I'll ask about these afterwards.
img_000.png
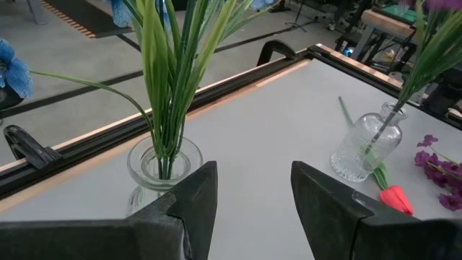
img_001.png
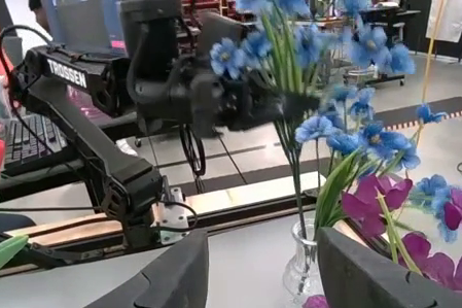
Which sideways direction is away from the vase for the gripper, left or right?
left

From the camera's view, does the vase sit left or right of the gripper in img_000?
right

